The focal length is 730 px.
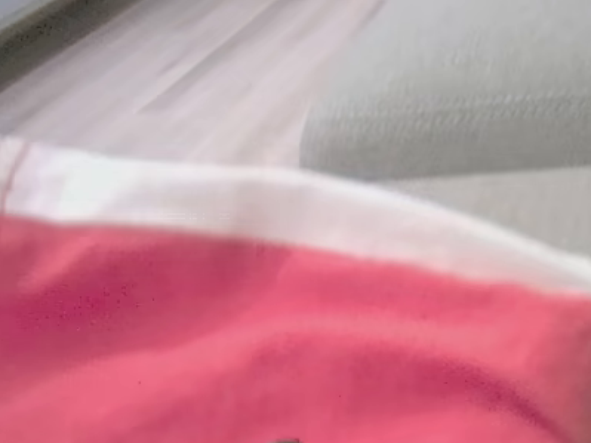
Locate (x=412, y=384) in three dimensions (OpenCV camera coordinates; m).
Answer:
(0.021, 0.029, 0.130)

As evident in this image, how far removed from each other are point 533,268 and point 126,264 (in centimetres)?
8.7

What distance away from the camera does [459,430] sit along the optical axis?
12.1 centimetres

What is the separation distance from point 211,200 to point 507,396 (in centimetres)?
8.2

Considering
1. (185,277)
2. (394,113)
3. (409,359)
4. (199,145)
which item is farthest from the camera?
(199,145)

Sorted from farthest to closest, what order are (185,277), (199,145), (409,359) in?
(199,145)
(185,277)
(409,359)

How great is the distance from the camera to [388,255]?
156 mm

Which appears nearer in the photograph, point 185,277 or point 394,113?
point 185,277

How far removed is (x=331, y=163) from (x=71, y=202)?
1.161 feet

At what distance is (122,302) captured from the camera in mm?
170

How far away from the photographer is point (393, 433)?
0.126m

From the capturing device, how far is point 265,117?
1611 mm

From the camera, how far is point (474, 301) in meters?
0.141

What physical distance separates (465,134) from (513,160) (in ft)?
0.113

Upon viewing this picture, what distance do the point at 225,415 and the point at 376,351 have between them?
0.031 metres

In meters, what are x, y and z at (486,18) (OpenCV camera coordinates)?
(0.126, -0.132, 0.507)

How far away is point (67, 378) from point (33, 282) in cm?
2.3

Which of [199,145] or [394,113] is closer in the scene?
[394,113]

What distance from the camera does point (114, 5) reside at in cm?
318.5

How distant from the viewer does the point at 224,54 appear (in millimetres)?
2126

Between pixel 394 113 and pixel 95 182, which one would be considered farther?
pixel 394 113

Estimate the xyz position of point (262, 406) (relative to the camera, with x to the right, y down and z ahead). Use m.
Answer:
(-0.007, 0.034, 0.137)

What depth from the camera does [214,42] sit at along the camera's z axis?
2.262 m
